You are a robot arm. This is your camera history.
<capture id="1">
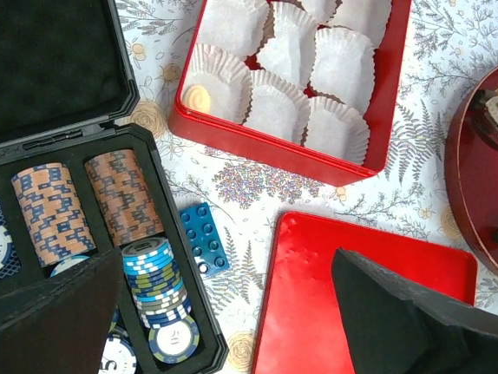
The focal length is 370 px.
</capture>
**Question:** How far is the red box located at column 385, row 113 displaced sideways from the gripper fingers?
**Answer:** 151 mm right

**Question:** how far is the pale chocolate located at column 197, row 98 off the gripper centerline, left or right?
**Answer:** 32 mm left

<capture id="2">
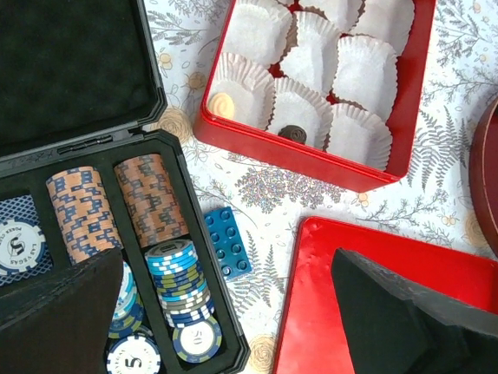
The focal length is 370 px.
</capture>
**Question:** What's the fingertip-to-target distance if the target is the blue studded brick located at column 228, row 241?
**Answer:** 194 mm

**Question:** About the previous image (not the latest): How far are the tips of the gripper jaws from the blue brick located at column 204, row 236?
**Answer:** 188 mm

